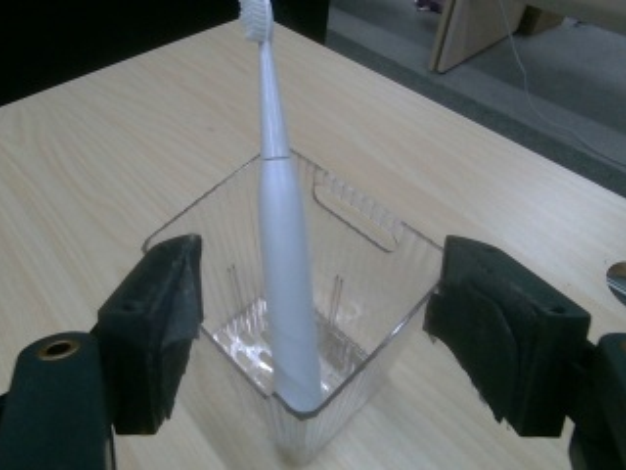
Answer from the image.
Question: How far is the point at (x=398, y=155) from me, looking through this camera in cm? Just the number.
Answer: 39.9

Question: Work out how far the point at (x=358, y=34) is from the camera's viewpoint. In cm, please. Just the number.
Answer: 162.7

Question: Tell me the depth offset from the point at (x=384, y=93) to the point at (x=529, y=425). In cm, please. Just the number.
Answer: -39.2

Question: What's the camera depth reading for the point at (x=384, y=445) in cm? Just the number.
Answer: 23.9

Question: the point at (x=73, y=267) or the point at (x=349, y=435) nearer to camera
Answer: point at (x=349, y=435)

